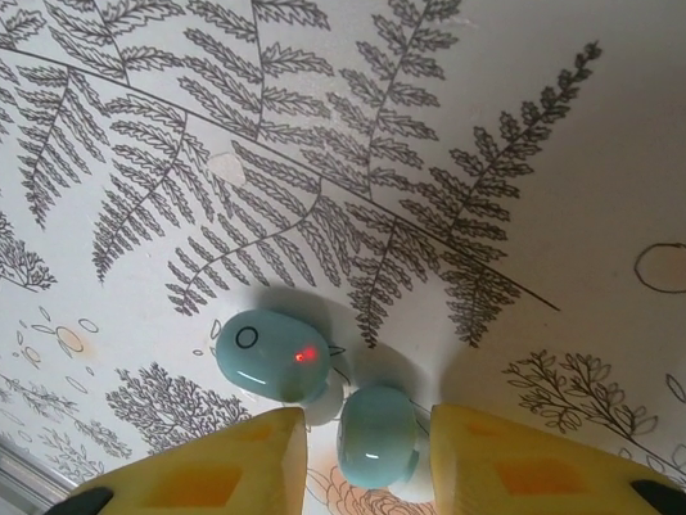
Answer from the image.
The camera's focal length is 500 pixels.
**Let me know the depth of point <199, 122>. A rough figure will do.**
~8 cm

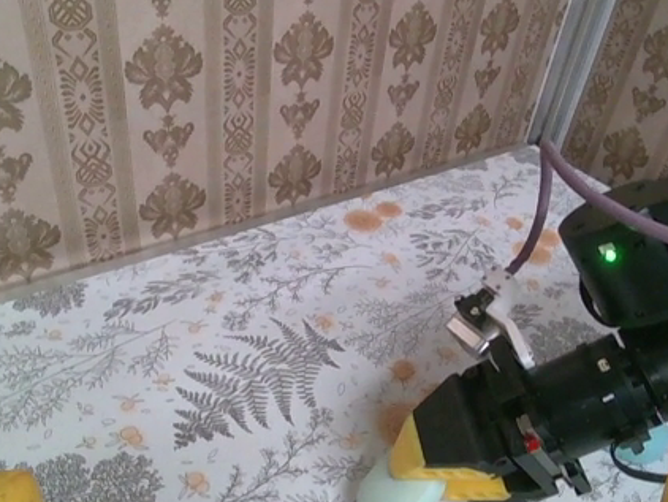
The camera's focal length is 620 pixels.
**Let me know the depth of point <434, 230>. A rough figure will do.**
~66 cm

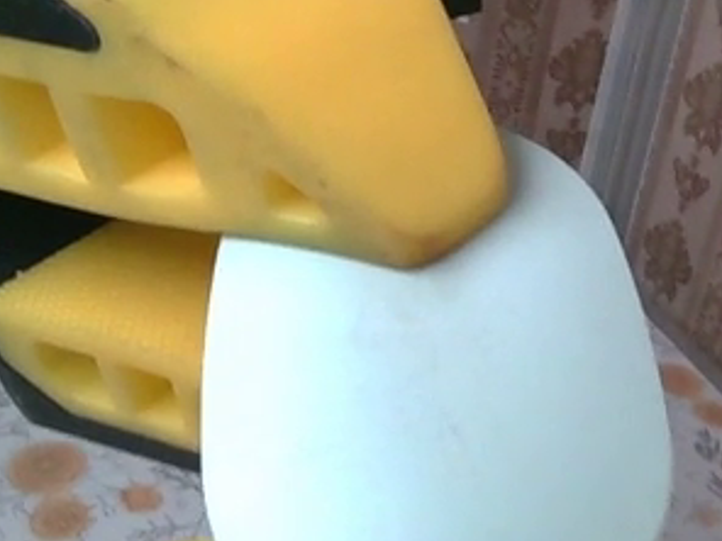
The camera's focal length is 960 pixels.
**Let me know the depth of point <640, 459>. A rough figure will do.**
~8 cm

